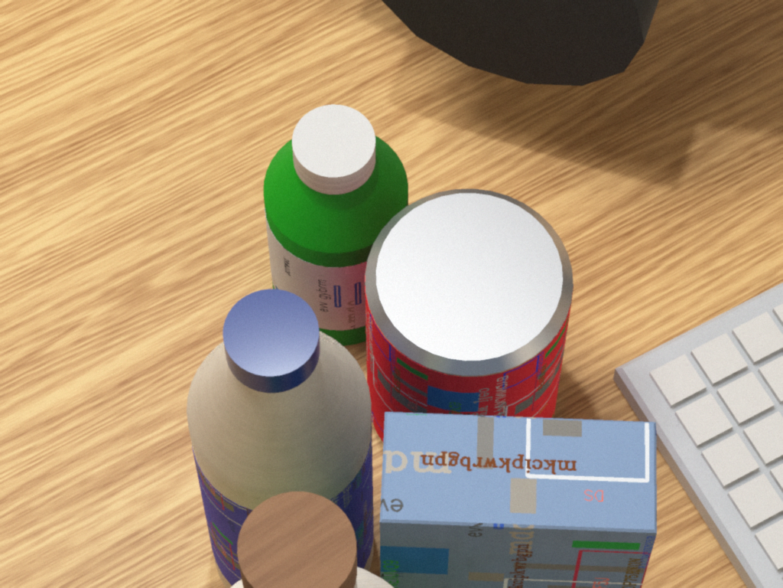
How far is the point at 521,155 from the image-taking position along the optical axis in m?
0.998

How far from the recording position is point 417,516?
74.5 cm

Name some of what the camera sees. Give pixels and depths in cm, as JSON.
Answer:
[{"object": "bottle", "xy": [330, 213], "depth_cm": 87.7}]

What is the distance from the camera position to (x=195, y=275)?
3.194ft

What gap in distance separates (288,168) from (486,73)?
0.160m

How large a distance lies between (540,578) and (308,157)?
0.587 feet

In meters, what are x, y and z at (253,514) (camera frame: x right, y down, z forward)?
(-0.035, 0.056, 0.608)

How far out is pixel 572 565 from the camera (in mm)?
774

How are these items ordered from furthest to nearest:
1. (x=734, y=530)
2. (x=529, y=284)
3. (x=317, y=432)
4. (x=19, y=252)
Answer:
(x=19, y=252) > (x=734, y=530) > (x=529, y=284) > (x=317, y=432)

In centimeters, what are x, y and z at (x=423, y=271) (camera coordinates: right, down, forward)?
(1.1, -0.8, 85.2)

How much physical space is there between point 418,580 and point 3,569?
7.94 inches

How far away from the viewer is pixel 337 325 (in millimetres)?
943

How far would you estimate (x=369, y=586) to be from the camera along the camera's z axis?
69.5cm

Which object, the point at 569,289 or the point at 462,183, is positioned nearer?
the point at 569,289

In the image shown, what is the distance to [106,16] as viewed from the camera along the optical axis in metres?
1.027

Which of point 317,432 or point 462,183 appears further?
point 462,183

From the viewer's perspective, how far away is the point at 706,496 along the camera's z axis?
917mm

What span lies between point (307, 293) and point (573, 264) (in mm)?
119
